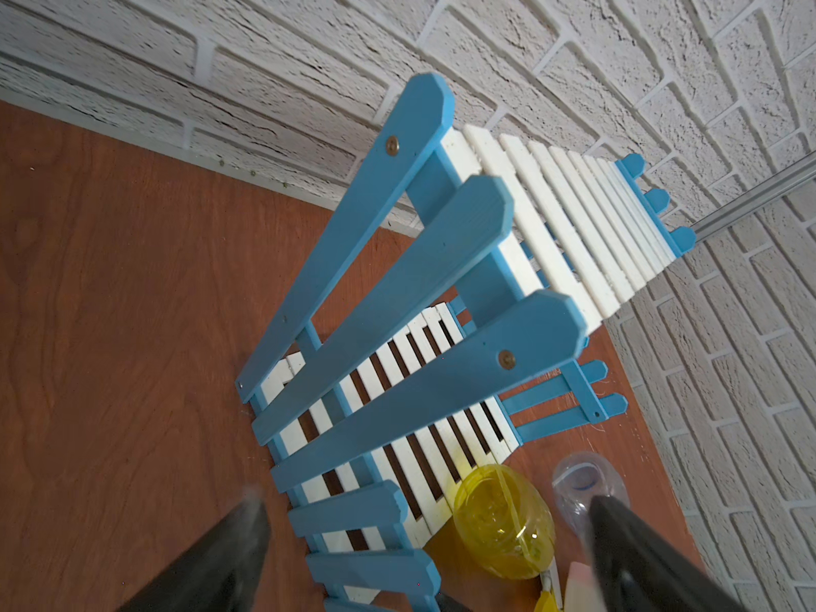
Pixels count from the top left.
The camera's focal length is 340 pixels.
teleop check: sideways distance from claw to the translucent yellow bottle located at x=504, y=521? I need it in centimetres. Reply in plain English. With respect to the gripper tips, the lateral displacement of the translucent yellow bottle located at x=504, y=521 is 7.2 centimetres right.
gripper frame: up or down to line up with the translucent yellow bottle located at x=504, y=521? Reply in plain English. To aim directly at the translucent yellow bottle located at x=504, y=521, the end effector must shift, in its own frame, down.
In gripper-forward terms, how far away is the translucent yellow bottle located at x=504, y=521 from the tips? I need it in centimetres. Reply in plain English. For the fingertips to be even with the translucent yellow bottle located at x=504, y=521, the arm must advance 15.0 centimetres.
